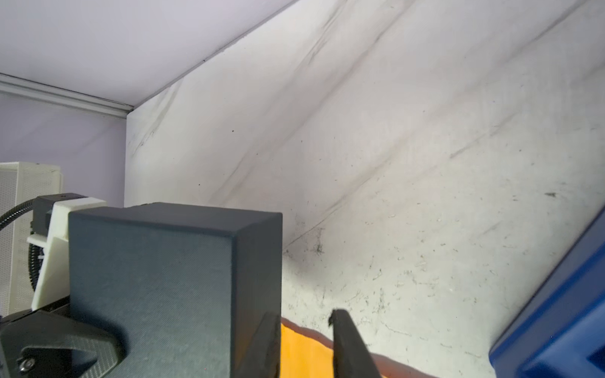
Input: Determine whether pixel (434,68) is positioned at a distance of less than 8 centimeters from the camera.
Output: no
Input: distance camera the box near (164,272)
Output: approx. 14.9 centimeters
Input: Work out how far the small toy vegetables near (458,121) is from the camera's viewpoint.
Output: I can't see the small toy vegetables here.
